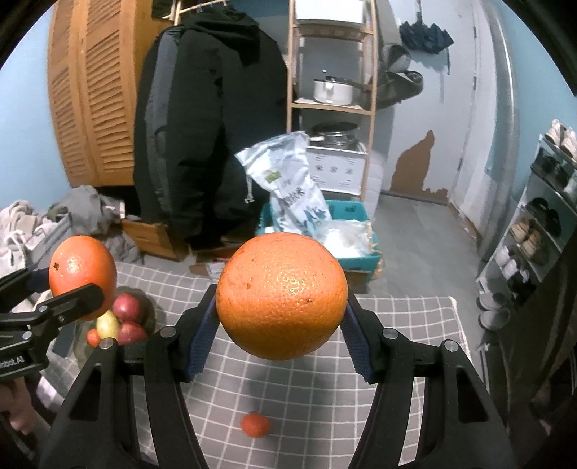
Operator: What's the camera's distance to the checked cloth at x=407, y=324?
Robot: 38.3 centimeters
Operator: Let me know the depth of the spot at pixel x=434, y=100.
Robot: 104.9 centimeters
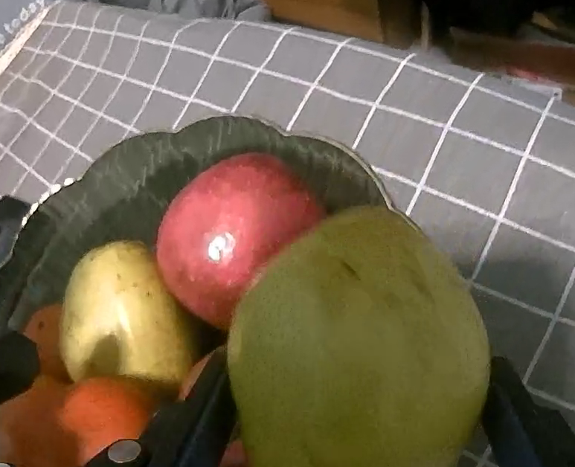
Operator: What's the camera's distance to the green pear at x=360, y=363?
Robot: 7.2 centimeters
Operator: Let me know the depth of the spot at pixel x=435, y=236.
Robot: 19.7 centimeters
